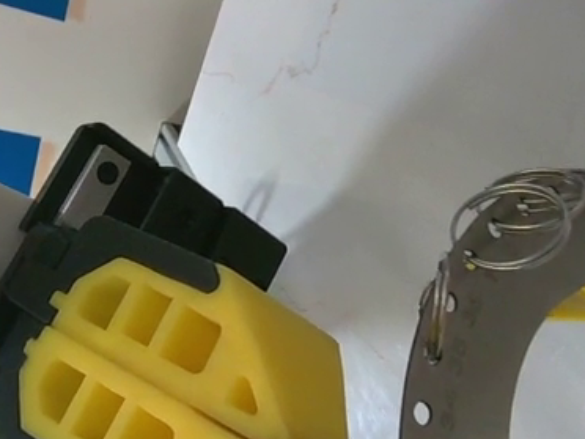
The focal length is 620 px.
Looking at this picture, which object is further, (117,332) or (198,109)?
(198,109)

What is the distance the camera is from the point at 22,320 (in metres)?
0.136

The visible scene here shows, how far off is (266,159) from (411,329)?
0.203 m

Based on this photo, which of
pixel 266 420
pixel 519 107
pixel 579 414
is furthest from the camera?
pixel 519 107

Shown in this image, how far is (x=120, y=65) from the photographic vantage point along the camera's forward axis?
0.626 meters

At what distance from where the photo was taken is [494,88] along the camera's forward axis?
0.295 meters

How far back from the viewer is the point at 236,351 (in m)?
0.103

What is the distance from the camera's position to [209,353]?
11.1 cm

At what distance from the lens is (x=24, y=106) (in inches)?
23.98

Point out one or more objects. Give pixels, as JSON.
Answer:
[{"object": "keyring", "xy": [461, 409]}]

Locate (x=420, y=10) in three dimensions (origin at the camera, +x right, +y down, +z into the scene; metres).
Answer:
(0.068, -0.112, 0.347)

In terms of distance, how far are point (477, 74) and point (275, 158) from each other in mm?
187

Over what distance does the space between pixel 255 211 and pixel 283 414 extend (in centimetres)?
38.8

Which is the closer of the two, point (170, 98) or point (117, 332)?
point (117, 332)

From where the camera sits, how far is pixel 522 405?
0.837 feet

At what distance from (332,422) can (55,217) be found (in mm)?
92

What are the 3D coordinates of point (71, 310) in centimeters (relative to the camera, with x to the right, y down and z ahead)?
(-4.5, 1.8, 12.2)

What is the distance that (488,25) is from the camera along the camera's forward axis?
30.4 centimetres
